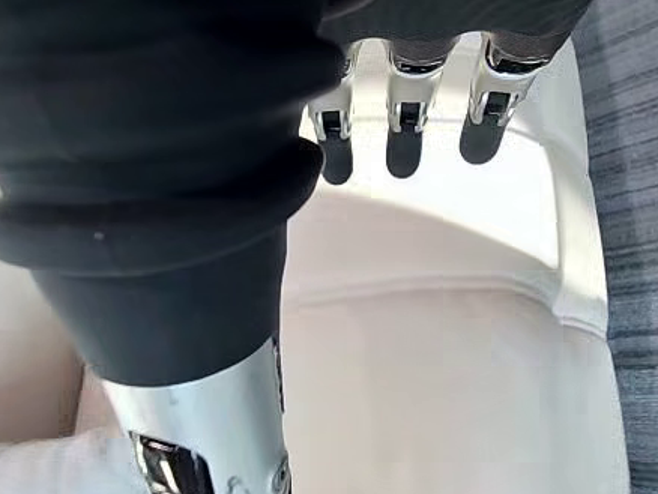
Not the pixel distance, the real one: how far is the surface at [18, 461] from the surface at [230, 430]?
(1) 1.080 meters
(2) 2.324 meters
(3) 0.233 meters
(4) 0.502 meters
4
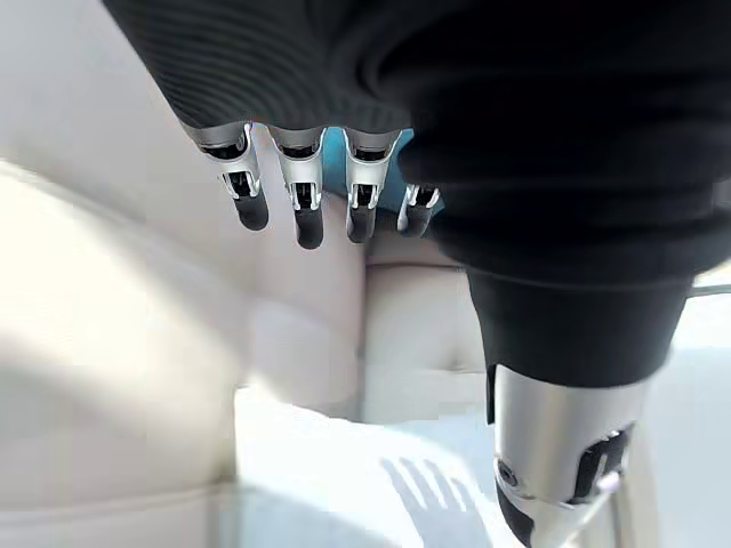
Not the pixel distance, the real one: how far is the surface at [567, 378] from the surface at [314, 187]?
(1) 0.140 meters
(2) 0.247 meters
1
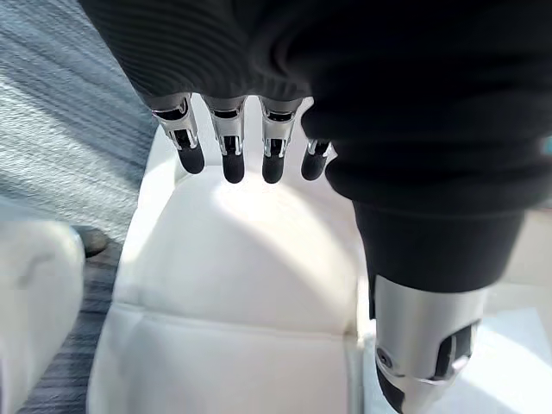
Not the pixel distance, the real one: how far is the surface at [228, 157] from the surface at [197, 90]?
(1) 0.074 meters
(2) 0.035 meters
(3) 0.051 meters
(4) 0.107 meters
1
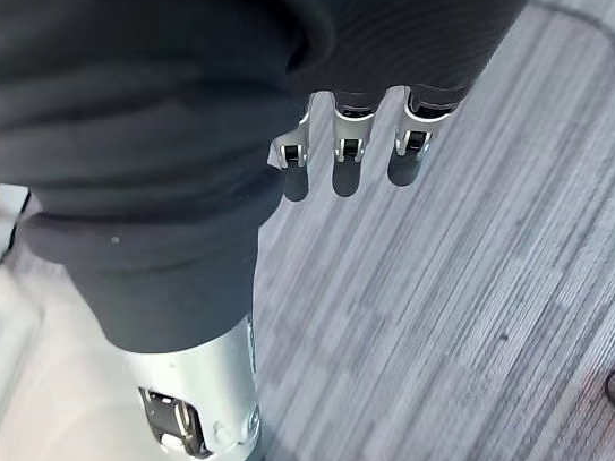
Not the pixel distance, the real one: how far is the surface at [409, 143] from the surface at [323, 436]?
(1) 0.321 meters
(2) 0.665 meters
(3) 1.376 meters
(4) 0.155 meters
2
